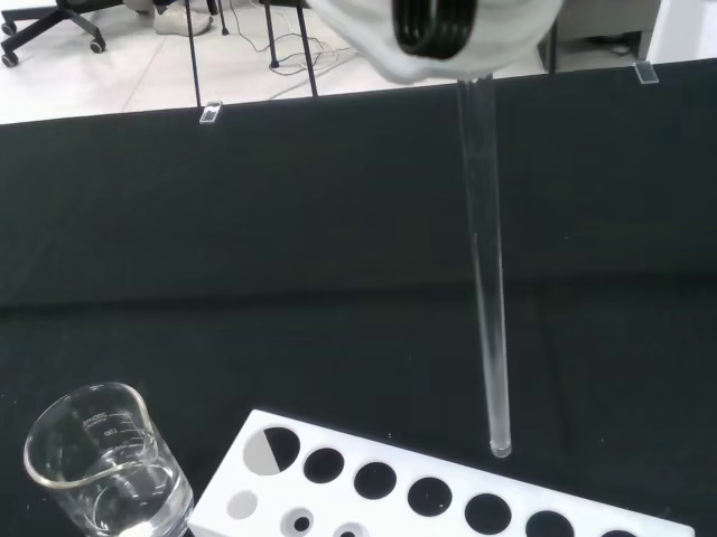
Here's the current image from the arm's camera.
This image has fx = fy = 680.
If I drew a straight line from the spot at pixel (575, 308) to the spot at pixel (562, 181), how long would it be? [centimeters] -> 16.5 centimeters
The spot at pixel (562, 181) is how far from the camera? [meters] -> 0.652 meters
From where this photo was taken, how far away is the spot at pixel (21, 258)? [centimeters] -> 66.3 centimeters
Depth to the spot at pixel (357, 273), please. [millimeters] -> 592 millimeters
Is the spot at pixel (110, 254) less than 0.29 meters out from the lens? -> no
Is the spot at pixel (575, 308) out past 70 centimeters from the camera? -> no
